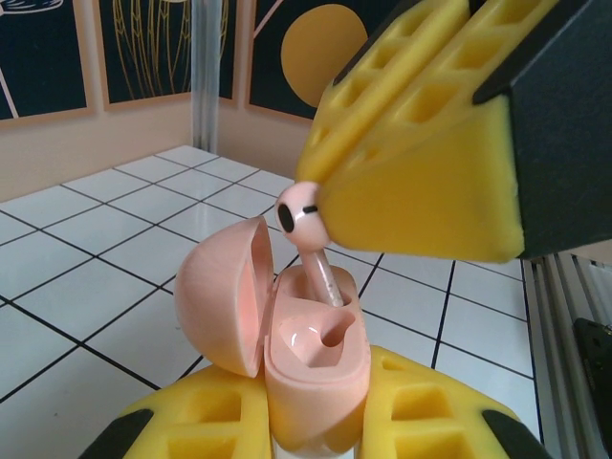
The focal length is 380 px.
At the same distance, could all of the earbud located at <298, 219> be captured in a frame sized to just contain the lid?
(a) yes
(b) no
a
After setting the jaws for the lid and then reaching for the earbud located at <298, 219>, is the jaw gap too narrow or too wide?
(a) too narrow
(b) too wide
b
